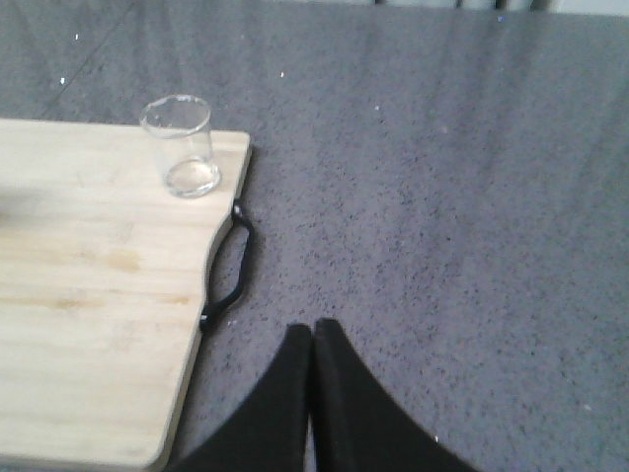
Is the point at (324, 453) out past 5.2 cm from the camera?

Yep.

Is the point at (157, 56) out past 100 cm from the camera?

Nope.

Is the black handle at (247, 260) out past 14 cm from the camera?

Yep.

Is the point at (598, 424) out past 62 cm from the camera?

Nope.

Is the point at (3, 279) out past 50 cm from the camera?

Nope.

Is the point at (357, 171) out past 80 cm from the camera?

Nope.

